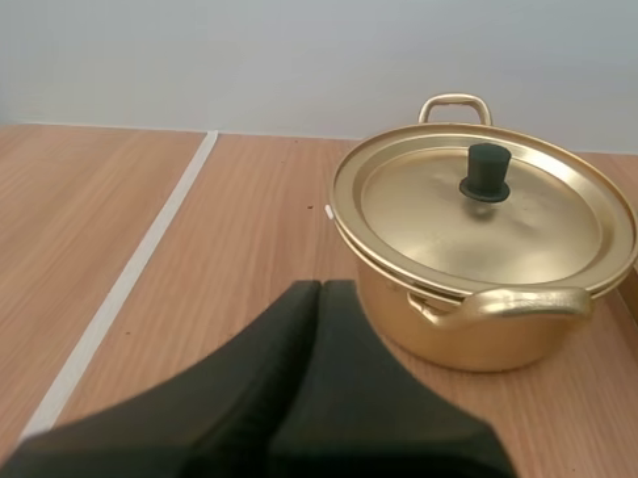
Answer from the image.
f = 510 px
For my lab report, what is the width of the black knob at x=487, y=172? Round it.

I'd put it at 2 cm.

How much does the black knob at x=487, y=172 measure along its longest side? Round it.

Estimated 3 cm.

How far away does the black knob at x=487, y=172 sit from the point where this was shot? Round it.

Estimated at 27 cm.

